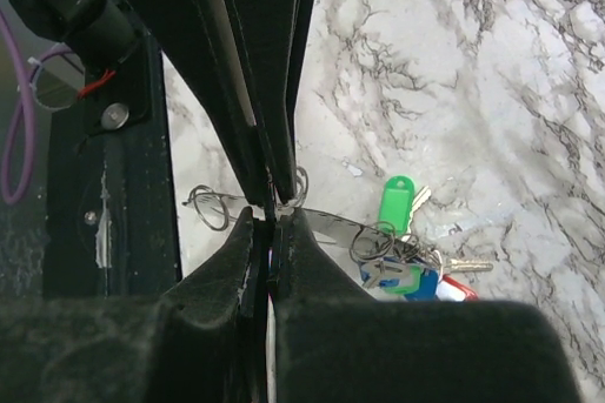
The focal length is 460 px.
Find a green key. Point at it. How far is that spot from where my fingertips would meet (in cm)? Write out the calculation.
Where the fingertips would meet: at (282, 219), depth ≈ 14.9 cm
Green key: at (397, 201), depth ≈ 33.7 cm
Forward = object depth - fingertip depth = 33.7 - 14.9 = 18.8 cm
Right of the fingertips ≈ 7.7 cm
Down from the fingertips ≈ 1.2 cm
Distance = √(forward² + right² + down²) = √(18.8² + 7.7² + 1.2²) = 20.4 cm
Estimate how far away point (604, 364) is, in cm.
26.8
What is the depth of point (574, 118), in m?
0.34
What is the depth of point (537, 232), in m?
0.31
